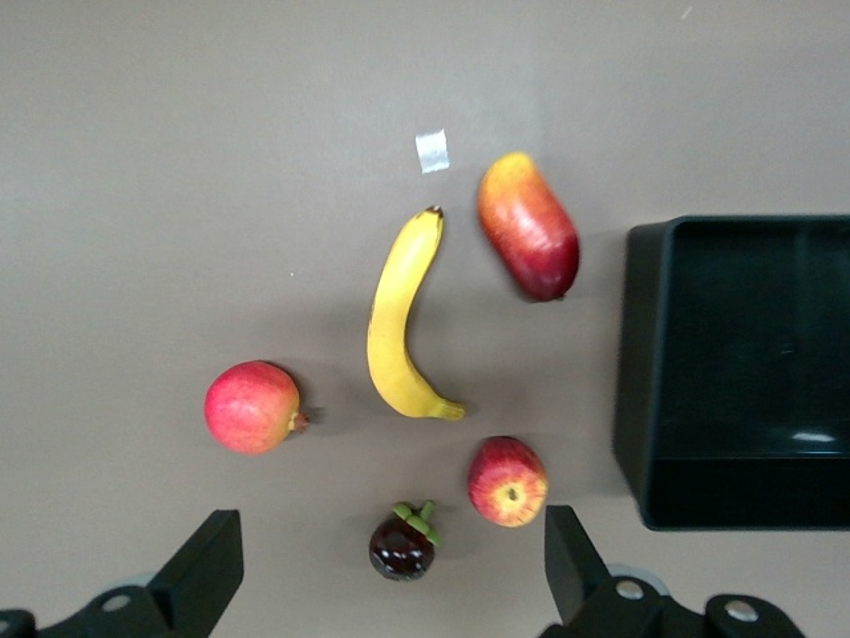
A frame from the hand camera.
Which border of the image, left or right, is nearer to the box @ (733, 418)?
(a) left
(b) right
(b) right

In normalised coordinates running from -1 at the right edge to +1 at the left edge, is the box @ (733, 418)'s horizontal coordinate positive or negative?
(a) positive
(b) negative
(b) negative

